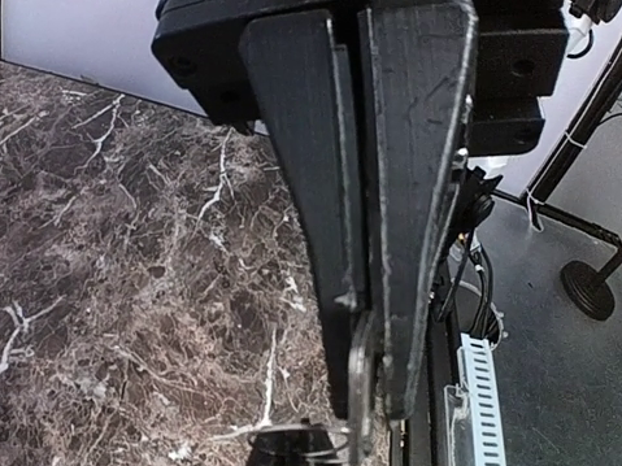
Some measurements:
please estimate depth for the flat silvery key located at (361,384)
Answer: 2.9 inches
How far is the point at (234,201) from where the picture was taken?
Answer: 20.1 inches
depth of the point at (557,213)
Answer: 30.2 inches
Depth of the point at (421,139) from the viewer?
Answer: 2.9 inches
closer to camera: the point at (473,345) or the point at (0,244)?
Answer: the point at (0,244)
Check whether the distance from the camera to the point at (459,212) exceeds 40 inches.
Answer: nope
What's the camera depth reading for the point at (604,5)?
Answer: 11.5 inches
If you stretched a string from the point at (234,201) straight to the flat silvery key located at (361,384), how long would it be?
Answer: 17.8 inches
